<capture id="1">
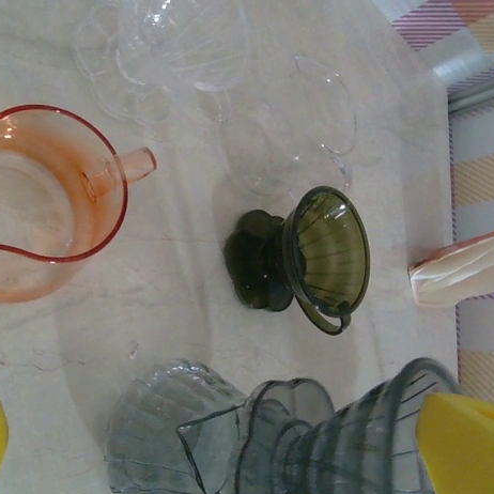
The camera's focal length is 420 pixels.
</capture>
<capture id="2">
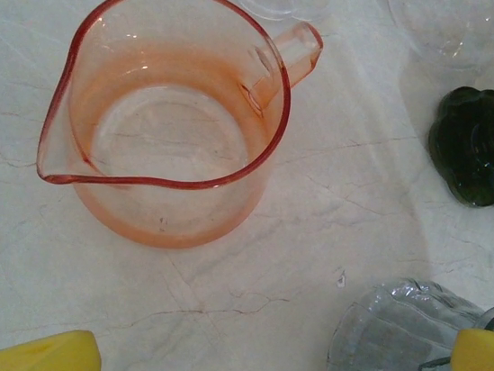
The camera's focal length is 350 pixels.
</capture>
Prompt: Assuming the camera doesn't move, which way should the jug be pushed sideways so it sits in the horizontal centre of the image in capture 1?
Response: right

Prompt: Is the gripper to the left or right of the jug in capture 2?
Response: right

